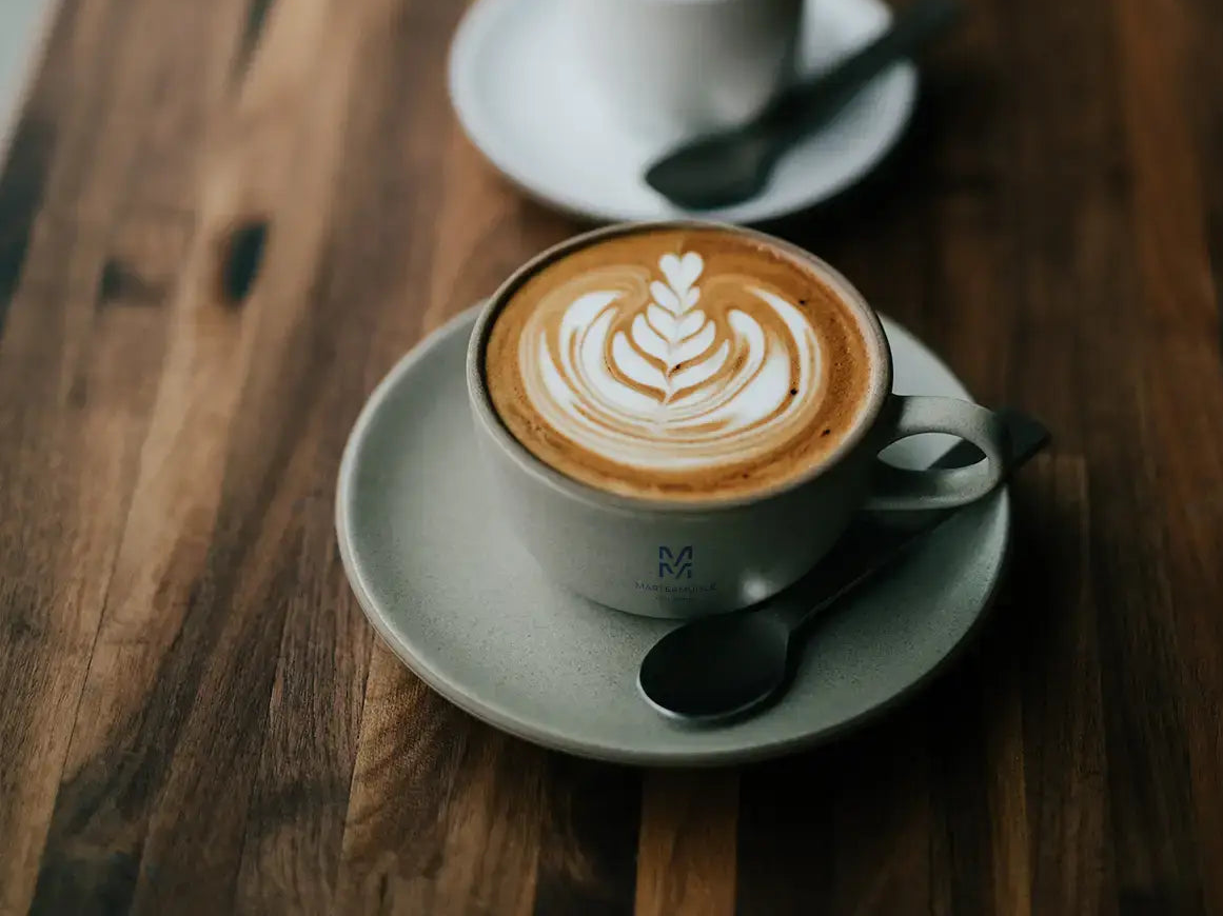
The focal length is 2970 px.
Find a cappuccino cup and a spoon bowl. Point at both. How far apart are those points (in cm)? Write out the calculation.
Cappuccino cup: pixel (696, 417), depth ≈ 66.5 cm
Spoon bowl: pixel (718, 668), depth ≈ 65.8 cm
Offset in the image plane ≈ 5.5 cm
Depth offset = 66.5 - 65.8 = 0.7 cm
Total distance = √(offset in the image plane² + depth offset²) = √(5.5² + 0.7²) = 5.5 cm
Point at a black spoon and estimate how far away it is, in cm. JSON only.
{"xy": [776, 625], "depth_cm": 66.6}
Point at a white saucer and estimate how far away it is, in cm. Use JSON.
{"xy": [592, 645], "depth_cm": 66.6}
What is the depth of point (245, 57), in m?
0.85
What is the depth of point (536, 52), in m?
0.84
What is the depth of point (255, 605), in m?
0.70
